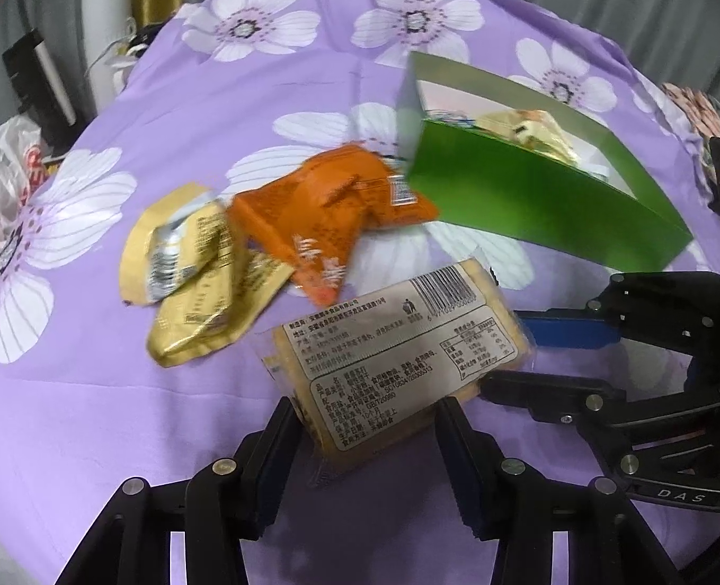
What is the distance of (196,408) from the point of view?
0.12m

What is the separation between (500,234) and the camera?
0.21 m

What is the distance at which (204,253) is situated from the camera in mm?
118

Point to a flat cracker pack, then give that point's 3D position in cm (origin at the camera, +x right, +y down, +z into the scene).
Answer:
[400,345], at (1.5, 1.9, 11.7)

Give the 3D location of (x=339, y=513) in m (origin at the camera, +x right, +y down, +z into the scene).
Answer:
(-0.008, 0.082, 0.102)

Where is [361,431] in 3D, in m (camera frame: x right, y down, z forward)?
(0.000, 0.046, 0.101)

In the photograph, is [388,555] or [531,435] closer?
[388,555]

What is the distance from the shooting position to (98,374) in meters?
0.11

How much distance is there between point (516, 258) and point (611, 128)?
547mm

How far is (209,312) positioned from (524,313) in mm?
140

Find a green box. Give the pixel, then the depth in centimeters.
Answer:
[532, 207], 19.1 centimeters

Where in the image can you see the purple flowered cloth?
(246,101)

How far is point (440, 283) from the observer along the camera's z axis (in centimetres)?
13.6

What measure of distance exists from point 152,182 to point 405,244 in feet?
0.60

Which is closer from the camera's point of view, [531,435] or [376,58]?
[531,435]

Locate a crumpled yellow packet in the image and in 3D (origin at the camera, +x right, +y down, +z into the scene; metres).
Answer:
(193,276), at (-0.069, -0.008, 0.123)

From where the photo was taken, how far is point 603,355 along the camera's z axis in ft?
0.55

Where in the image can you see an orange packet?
(331,212)

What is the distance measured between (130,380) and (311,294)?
0.10m

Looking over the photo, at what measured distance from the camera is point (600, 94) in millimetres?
419

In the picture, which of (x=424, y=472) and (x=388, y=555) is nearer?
(x=388, y=555)

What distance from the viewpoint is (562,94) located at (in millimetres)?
448
